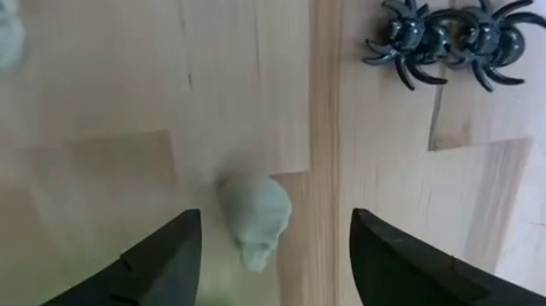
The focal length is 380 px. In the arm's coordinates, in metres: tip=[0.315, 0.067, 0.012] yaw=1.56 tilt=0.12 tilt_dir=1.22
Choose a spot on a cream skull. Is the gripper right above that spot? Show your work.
Cream skull: at (256, 217)
Going straight down, the gripper lands at: (277, 212)
Error right in the picture: about -0.006 m
Error up in the picture: about 0.000 m
Picture right, in the arm's axes = (cos(yaw), sin(yaw)) = (cos(1.56), sin(1.56)) = (0.011, 1.000)
Picture up, in the arm's axes = (-sin(yaw), cos(yaw)) = (-1.000, 0.011)
Move = error right * picture right + error up * picture up = -0.006 * (0.011, 1.000) + 0.000 * (-1.000, 0.011) = (0.000, -0.006) m
Target = tip + move = (0.315, 0.067) + (0.000, -0.006) = (0.315, 0.061) m
Length of the move = sqrt(0.000^2 + (-0.006)^2) = 0.006 m
Lined up (within 0.02 m)? 0.006 < 0.02, so yes
